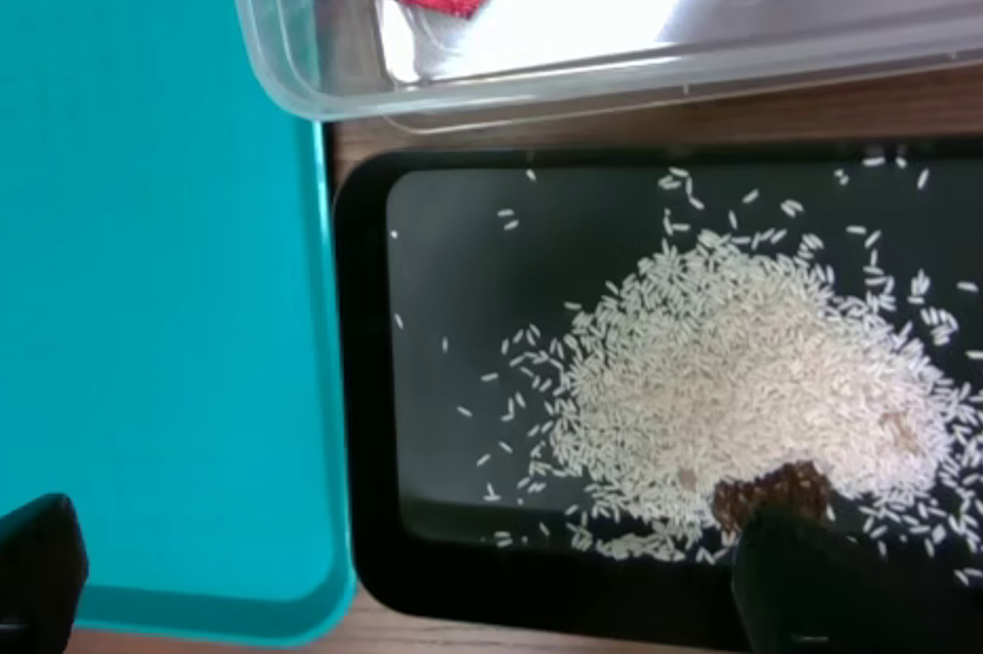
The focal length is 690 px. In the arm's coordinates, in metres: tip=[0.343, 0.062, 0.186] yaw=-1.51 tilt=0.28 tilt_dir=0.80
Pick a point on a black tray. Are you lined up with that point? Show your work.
Black tray: at (479, 279)
Spot straight below the gripper: (496, 268)
Gap right in the picture: about -0.006 m
Gap up in the picture: about -0.005 m
Picture right, in the arm's axes = (cos(yaw), sin(yaw)) = (cos(-1.51), sin(-1.51)) = (0.061, -0.998)
Picture up, in the arm's axes = (-sin(yaw), cos(yaw)) = (0.998, 0.061)
Move = gap right * picture right + gap up * picture up = -0.006 * (0.061, -0.998) + (-0.005) * (0.998, 0.061) = (-0.005, 0.006) m
New position = tip + move = (0.343, 0.062) + (-0.005, 0.006) = (0.338, 0.068) m
Distance to move = sqrt((-0.005)^2 + 0.006^2) = 0.008 m
Lined up (within 0.02 m)? 0.008 < 0.02, so yes
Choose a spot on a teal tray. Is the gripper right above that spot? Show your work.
Teal tray: at (34, 190)
Spot straight below the gripper: (496, 268)
Gap right in the picture: about -0.212 m
Gap up in the picture: about 0.026 m
Picture right, in the arm's axes = (cos(yaw), sin(yaw)) = (cos(-1.51), sin(-1.51)) = (0.061, -0.998)
Picture up, in the arm's axes = (-sin(yaw), cos(yaw)) = (0.998, 0.061)
Move = gap right * picture right + gap up * picture up = -0.212 * (0.061, -0.998) + 0.026 * (0.998, 0.061) = (0.013, 0.213) m
New position = tip + move = (0.343, 0.062) + (0.013, 0.213) = (0.356, 0.275) m
Distance to move = sqrt(0.013^2 + 0.213^2) = 0.213 m
Lined up (within 0.02 m)? 0.213 >= 0.02, so no
